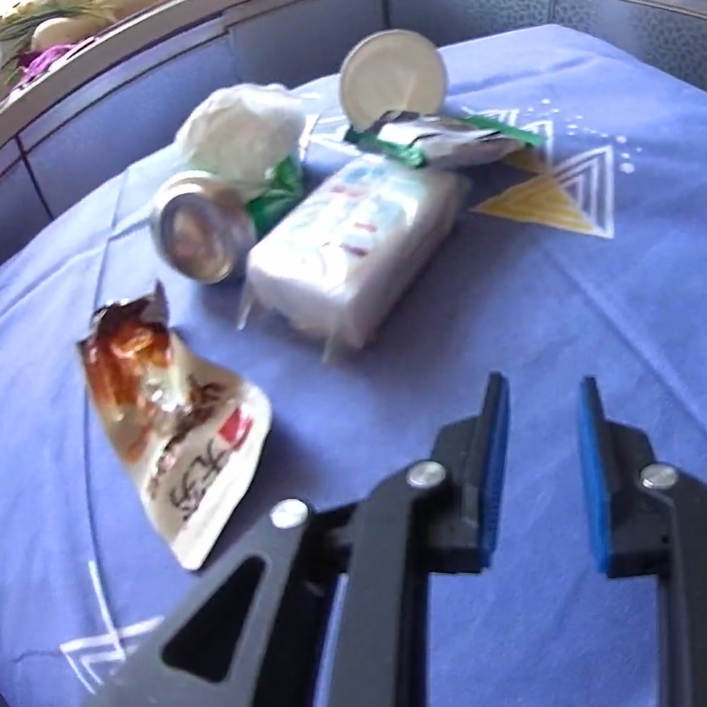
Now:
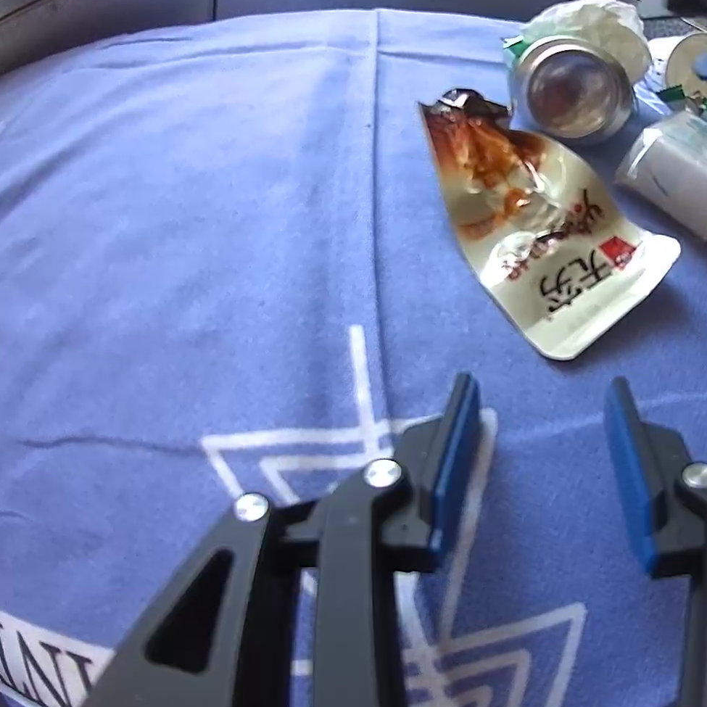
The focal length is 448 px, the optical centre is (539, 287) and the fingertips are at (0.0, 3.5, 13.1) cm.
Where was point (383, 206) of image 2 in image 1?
[91, 444]
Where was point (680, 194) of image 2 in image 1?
[304, 312]
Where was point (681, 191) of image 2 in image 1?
[303, 309]
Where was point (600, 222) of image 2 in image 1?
[222, 398]
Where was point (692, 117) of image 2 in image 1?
[361, 161]
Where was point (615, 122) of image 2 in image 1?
[241, 247]
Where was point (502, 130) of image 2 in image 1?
[143, 325]
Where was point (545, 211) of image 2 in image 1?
[163, 418]
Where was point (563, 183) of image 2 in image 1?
[175, 376]
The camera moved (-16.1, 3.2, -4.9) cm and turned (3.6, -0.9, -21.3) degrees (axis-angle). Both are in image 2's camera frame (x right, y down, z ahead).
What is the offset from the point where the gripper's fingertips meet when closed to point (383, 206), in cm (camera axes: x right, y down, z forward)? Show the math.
Same point in image 1: (91, 444)
Lens distortion: too large to triangulate
Depth by eye ≈ 16.7 cm
Right of the camera ≈ -6.2 cm
Down from the camera ≈ -3.2 cm
From the fingertips = (right, down, depth) − fingertips = (-6.2, -3.2, 16.7) − (0.0, 3.5, 13.1) = (-6.2, -6.7, 3.6) cm
Is that point where the fingertips would close? no
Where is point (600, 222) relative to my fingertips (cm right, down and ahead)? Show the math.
Same point in image 1: (222, 398)
Lens distortion: too large to triangulate
Depth by eye ≈ 19.0 cm
Right of the camera = (x − centre x) × depth ÷ focal length = (600 − 539) × 19.0 ÷ 448 = 2.6 cm
Down from the camera = (y − centre y) × depth ÷ focal length = (222 − 287) × 19.0 ÷ 448 = -2.8 cm
From the fingertips = (right, down, depth) − fingertips = (2.6, -2.8, 19.0) − (0.0, 3.5, 13.1) = (2.6, -6.3, 5.9) cm
Is that point where the fingertips would close? no
